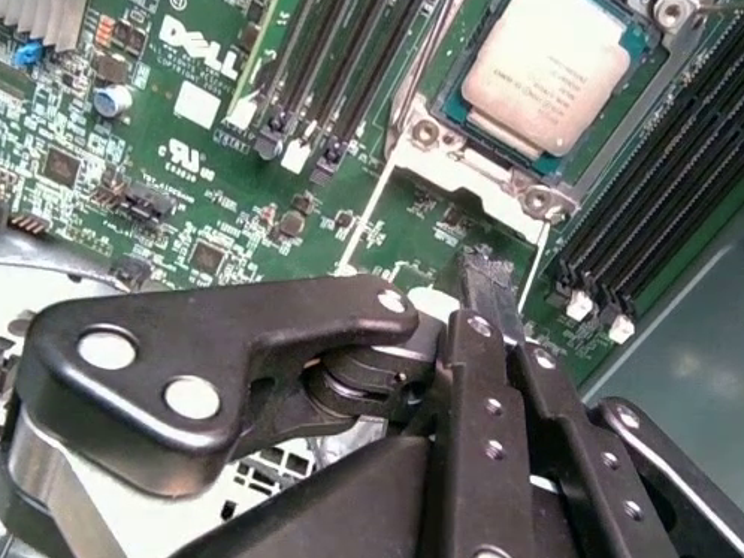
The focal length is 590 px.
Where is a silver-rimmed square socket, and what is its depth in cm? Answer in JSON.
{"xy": [435, 136], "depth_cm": 19.8}
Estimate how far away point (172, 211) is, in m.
0.22
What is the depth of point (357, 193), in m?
0.22
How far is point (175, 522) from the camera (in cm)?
6.7
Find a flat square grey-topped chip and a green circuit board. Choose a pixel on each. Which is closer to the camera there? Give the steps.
Flat square grey-topped chip: pixel (556, 72), depth ≈ 18.5 cm
Green circuit board: pixel (236, 165), depth ≈ 21.1 cm
Compare the depths: 18.5 < 21.1
Closer: flat square grey-topped chip
